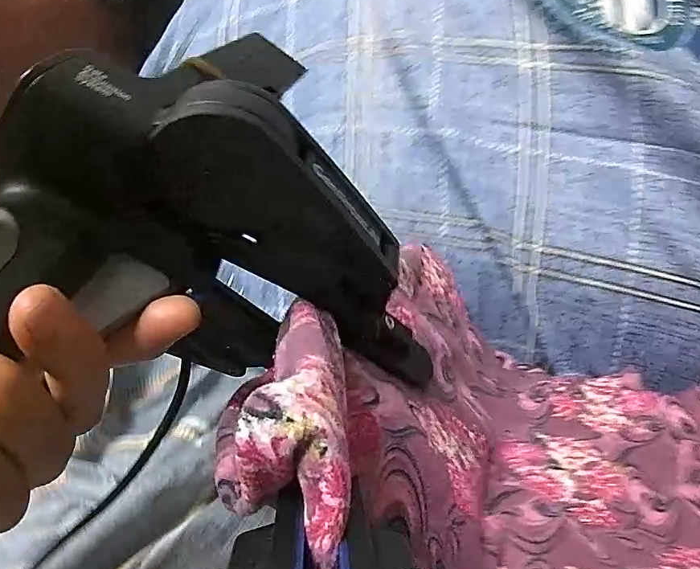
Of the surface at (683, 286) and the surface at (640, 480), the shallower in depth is the surface at (640, 480).
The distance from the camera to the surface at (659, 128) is 29 cm.
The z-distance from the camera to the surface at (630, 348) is 31 cm.
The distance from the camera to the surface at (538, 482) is 23 cm.
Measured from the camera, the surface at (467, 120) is 36 cm away.
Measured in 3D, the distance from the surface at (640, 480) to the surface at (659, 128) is 23 cm.
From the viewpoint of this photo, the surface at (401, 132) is 39 cm away.
